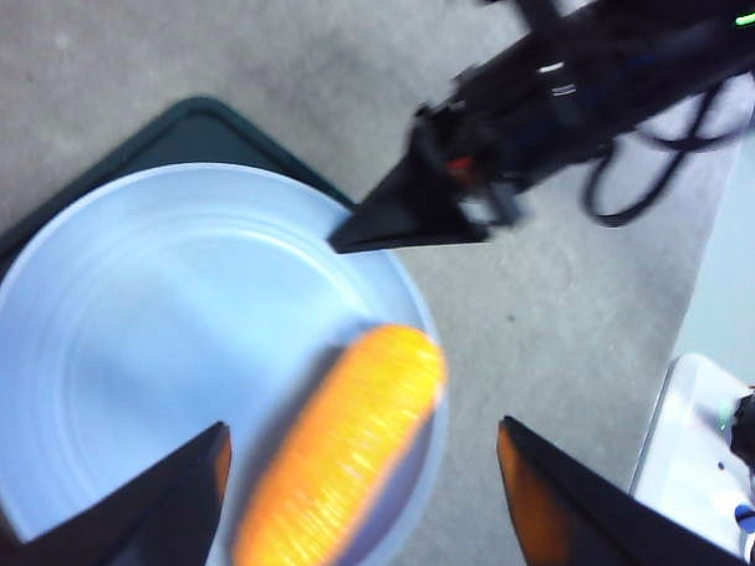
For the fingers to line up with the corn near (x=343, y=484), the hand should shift 0.4 inches to the left.
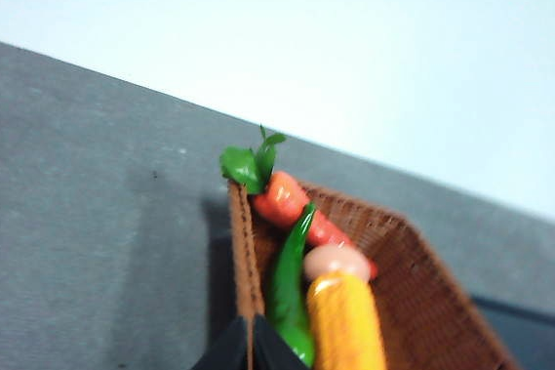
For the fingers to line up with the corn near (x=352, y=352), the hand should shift 2.3 inches to the right.
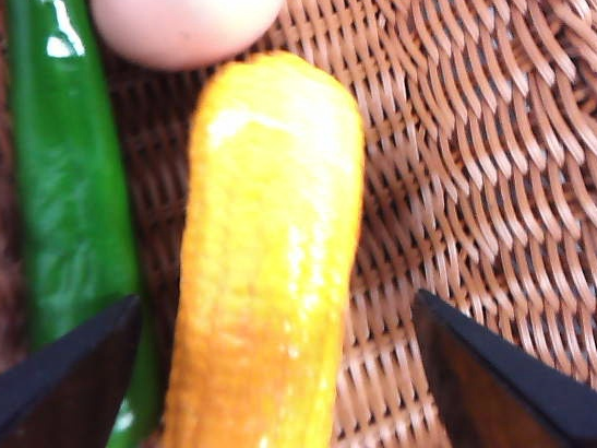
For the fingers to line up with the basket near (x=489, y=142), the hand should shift 2.6 inches to the right.
